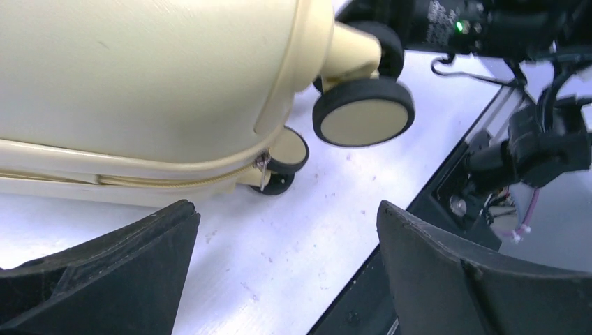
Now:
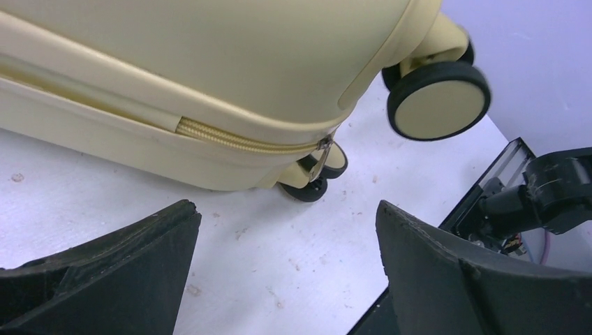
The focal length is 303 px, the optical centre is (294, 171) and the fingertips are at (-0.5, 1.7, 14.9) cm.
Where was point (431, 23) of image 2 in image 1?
[325, 50]
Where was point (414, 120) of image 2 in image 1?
[341, 134]
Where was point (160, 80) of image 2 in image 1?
[68, 152]
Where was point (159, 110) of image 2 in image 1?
[74, 173]
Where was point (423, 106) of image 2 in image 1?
[344, 123]
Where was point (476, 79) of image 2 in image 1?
[391, 96]
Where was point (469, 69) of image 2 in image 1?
[383, 85]
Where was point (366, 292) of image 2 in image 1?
[341, 271]
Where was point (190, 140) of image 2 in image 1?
[117, 187]
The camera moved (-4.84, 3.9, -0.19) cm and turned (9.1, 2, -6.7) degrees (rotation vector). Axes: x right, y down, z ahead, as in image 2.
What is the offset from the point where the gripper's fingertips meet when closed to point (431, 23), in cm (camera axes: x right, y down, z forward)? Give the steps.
Match in image 1: (325, 50)
Lens distortion: small
Corrected for the turn = (325, 50) rotated by (-9.1, -2, 6.7) degrees = (324, 107)
Shift in x = 324 - 431 = -107 px
Pixels from centre = 324 - 294 = 30 px
Depth = (focal length * move right - pixels from centre * move ahead) / shift = (303 * (-4.84) - 30 * (-0.19)) / (-107) = (-1466.52 - (-5.7)) / (-107) = -1460.82 / (-107) = 13.7 cm
Right of the camera = (x - centre x) * depth / focal length = (431 - 294) * 13.7 / 303 = 6.2 cm
Down from the camera = (y - centre y) * depth / focal length = (23 - 171) * 13.7 / 303 = -6.7 cm
Offset = (right, down, depth) - fingertips = (6.2, -6.7, 13.7) - (-0.5, 1.7, 14.9) = (6.7, -8.4, -1.2) cm
If I closed now, would that point be between the fingertips? no
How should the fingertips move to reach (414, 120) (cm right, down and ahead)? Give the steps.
Match in image 1: (341, 134)
Lens distortion: small
Corrected for the turn = (341, 134) rotated by (-9.1, -2, 6.7) degrees = (331, 187)
Shift in x = 331 - 414 = -83 px
Pixels from centre = 331 - 294 = 37 px
Depth = (focal length * move right - pixels from centre * move ahead) / shift = (303 * (-4.84) - 37 * (-0.19)) / (-83) = (-1466.52 - (-7.03)) / (-83) = -1459.49 / (-83) = 17.6 cm
Right of the camera = (x - centre x) * depth / focal length = (414 - 294) * 17.6 / 303 = 7.0 cm
Down from the camera = (y - centre y) * depth / focal length = (120 - 171) * 17.6 / 303 = -3.0 cm
Offset = (right, down, depth) - fingertips = (7.0, -3.0, 17.6) - (-0.5, 1.7, 14.9) = (7.5, -4.7, 2.7) cm
If I closed now, would that point be between the fingertips? no
